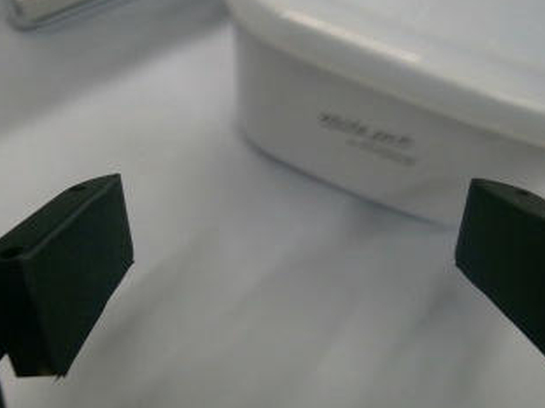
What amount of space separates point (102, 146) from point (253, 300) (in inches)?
3.14

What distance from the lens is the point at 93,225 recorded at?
0.253 feet

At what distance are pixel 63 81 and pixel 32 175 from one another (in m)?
0.046

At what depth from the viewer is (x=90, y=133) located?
0.141m

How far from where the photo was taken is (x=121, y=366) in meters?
0.105

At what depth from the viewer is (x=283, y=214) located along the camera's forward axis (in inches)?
5.24

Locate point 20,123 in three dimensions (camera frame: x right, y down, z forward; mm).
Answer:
(-95, -30, 140)

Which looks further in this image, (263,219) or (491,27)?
(491,27)

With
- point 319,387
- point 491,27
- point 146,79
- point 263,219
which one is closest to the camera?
point 319,387

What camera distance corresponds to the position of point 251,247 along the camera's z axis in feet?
0.414

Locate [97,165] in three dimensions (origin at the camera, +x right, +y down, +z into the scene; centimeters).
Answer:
(-6.3, -1.4, 13.5)

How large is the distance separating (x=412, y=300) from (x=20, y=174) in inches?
5.52

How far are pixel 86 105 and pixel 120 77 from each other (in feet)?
0.062

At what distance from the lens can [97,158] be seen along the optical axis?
0.136m

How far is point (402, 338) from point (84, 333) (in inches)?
3.52

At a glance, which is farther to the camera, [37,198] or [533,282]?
[37,198]

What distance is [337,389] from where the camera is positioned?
4.26 inches

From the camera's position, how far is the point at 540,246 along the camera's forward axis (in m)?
0.073

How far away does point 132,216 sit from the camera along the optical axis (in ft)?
0.418

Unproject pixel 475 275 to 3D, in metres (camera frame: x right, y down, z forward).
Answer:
(0.048, 0.017, 0.091)

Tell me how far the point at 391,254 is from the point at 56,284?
4.00 inches

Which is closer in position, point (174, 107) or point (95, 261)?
point (95, 261)

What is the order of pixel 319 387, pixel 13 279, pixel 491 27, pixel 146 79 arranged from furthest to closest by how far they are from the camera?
pixel 491 27, pixel 146 79, pixel 319 387, pixel 13 279
